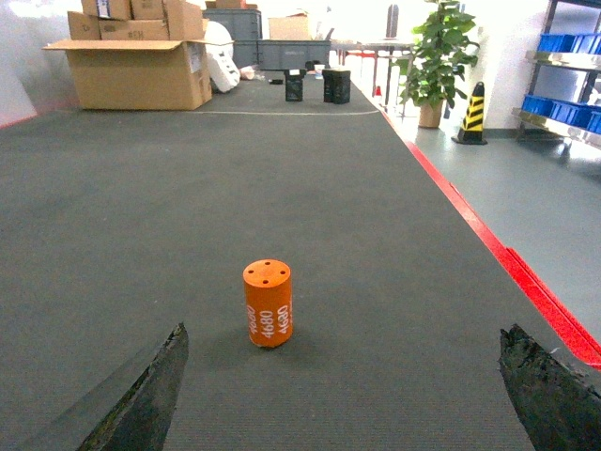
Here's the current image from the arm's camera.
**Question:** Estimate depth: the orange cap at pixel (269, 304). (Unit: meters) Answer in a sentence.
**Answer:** In camera coordinates, the orange cap at pixel (269, 304) has a depth of 0.347 m.

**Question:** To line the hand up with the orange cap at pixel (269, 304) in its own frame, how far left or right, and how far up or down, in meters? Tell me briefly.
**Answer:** Go 0.046 m to the left and 0.160 m down.

